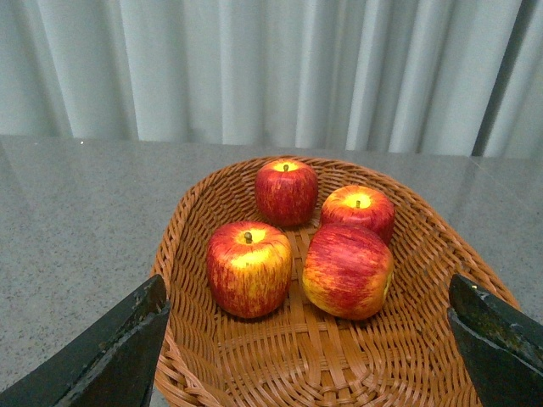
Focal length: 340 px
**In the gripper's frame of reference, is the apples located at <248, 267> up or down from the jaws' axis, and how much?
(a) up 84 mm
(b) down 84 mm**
b

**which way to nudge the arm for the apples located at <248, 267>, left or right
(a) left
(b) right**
a

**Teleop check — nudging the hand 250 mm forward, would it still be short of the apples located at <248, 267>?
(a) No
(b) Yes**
a

